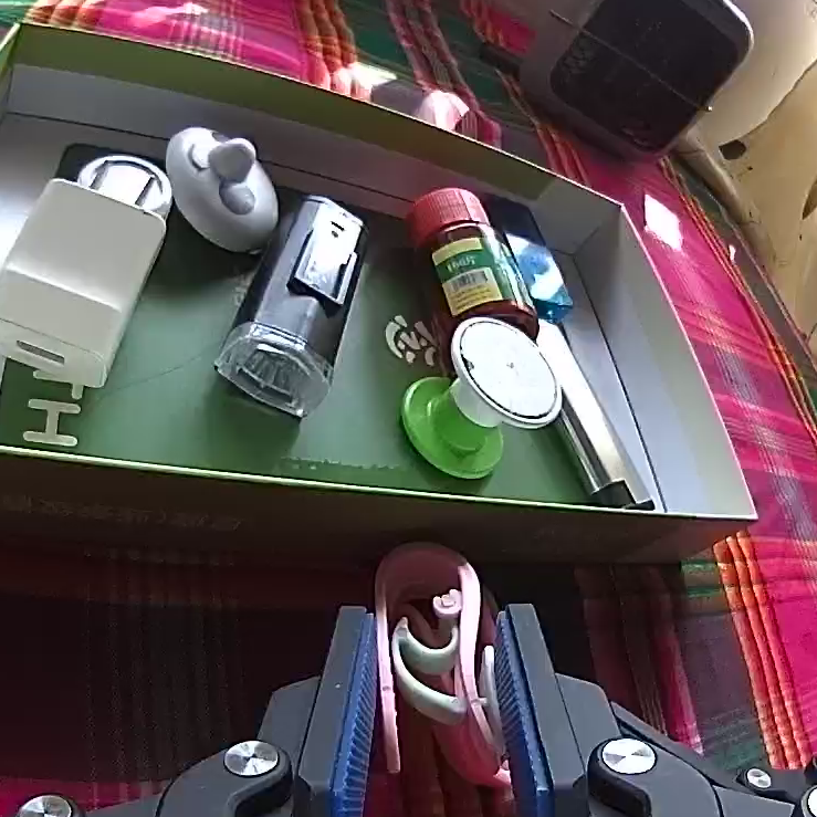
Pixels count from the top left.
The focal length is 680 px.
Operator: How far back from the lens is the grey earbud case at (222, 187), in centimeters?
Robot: Around 17 centimeters.
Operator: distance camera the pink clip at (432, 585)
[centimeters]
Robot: Around 15 centimeters.
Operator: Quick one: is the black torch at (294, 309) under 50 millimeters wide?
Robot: Yes.
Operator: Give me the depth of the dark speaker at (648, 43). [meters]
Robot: Around 0.34 meters.
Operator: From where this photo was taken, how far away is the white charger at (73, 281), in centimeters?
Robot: Around 13 centimeters.
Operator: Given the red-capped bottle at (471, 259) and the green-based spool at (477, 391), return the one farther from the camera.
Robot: The red-capped bottle.
